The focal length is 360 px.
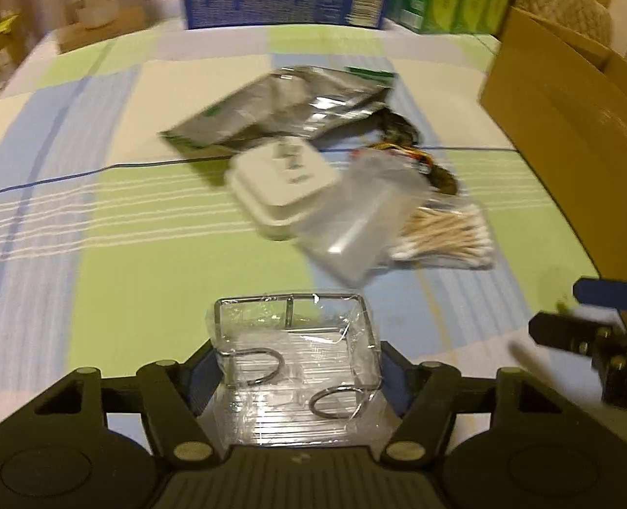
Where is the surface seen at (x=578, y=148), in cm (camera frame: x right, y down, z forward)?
(23.0, -9.2, 24.4)

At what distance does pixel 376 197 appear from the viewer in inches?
8.64

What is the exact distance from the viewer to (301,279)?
21.5 cm

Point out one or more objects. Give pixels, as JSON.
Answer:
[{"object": "wire rack", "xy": [295, 341]}]

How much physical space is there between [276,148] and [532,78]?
0.850ft

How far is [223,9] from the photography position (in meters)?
0.39

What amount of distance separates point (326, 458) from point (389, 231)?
17.4 cm

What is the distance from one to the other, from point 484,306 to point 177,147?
25.5 cm

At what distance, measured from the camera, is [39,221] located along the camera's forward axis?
0.21m

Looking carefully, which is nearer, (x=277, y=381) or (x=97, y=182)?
(x=277, y=381)

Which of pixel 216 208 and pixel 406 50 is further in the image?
pixel 406 50

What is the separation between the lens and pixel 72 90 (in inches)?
12.11

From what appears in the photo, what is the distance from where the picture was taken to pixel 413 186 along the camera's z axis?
21.5 centimetres

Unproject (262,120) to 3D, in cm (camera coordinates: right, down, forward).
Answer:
(-3.6, -9.6, 24.6)

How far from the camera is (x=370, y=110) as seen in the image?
284mm

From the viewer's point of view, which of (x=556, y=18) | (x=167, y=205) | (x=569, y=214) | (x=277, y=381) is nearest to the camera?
(x=277, y=381)

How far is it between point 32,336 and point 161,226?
113 millimetres

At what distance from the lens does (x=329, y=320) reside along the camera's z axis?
5.68 inches
